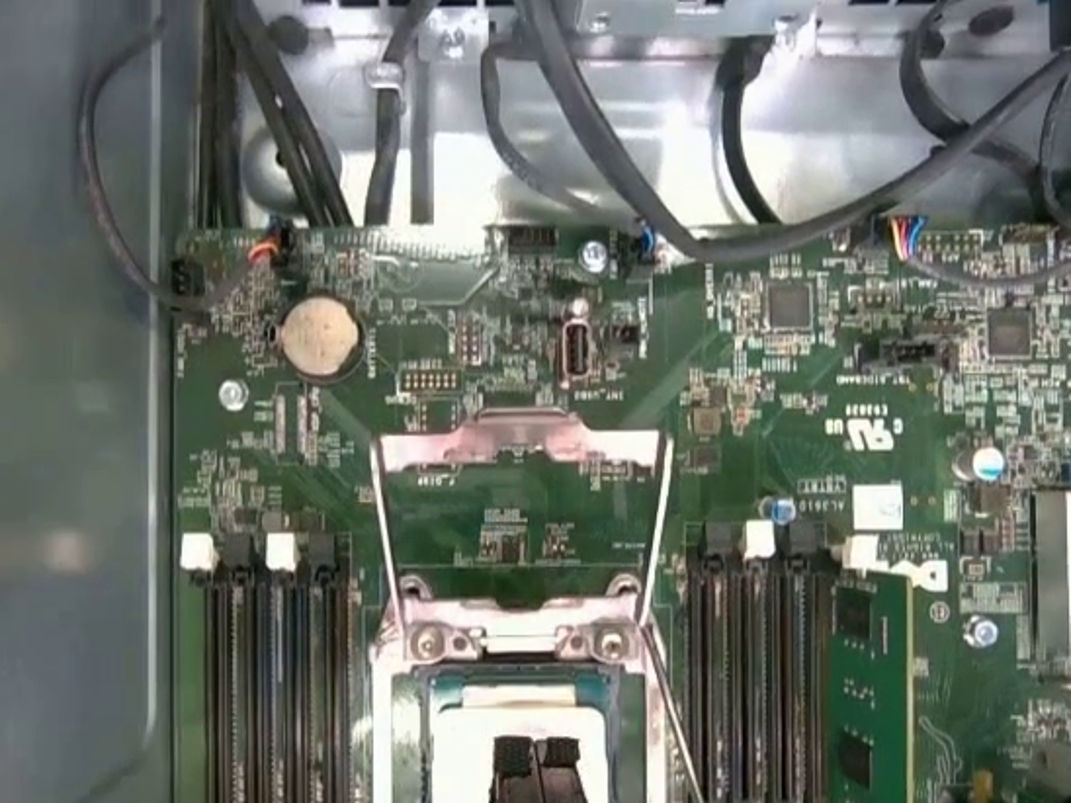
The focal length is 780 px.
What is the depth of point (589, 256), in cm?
20.2
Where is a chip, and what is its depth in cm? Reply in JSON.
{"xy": [1011, 335], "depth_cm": 20.2}
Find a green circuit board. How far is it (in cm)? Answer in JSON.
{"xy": [823, 380], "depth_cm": 20.2}
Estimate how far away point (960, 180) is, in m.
0.213
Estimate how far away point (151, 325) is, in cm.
19.6
